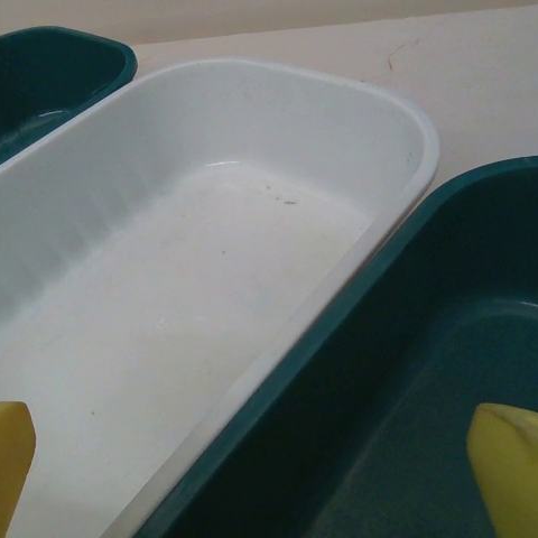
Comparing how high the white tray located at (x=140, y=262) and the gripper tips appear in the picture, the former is higher.
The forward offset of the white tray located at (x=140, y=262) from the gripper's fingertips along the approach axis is 0.139 metres.
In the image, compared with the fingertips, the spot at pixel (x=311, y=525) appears lower.
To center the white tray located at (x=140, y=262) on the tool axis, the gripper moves 0.057 metres to the left and 0.029 metres down.
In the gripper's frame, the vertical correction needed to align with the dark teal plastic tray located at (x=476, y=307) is 0.021 metres down.
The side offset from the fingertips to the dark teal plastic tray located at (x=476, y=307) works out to 0.092 metres to the right.
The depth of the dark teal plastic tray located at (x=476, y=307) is 0.177 metres.
